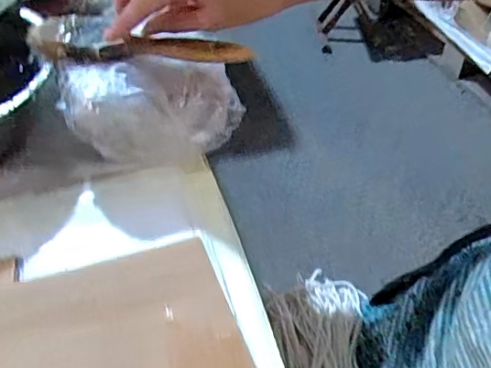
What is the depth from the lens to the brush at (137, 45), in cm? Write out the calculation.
Edges: (26, 38), (245, 61)
Physical size parallel to the image plane ≈ 17.6 cm
Size in pixels = √((245 - 26)² + (61 - 38)²) = 220 px
Focal length ≈ 520 px
Distance = focal length · physical size / size in pixels = 520 · 17.6 / 220 = 41.6 cm
